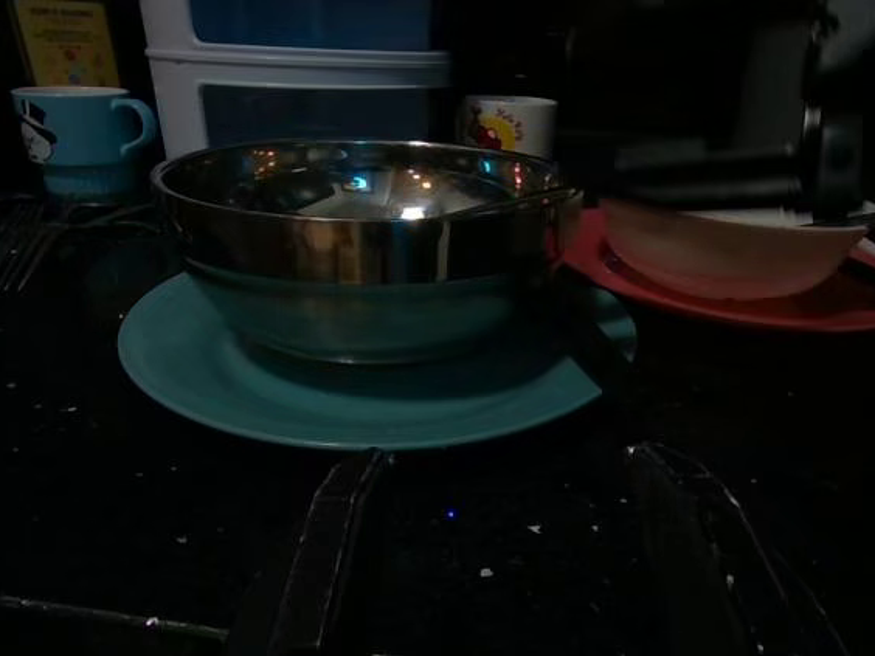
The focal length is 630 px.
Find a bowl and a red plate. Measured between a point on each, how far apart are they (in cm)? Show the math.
Bowl: at (335, 252), depth ≈ 19.9 cm
Red plate: at (843, 303), depth ≈ 33.2 cm
Difference in the image plane ≈ 23.9 cm
Depth difference = 33.2 − 19.9 = 13.3 cm
Distance = √(difference in the image plane² + depth difference²) = √(23.9² + 13.3²) = 27.4 cm
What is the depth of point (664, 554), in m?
0.092
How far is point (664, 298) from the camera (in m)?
0.325
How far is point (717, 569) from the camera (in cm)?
7.4
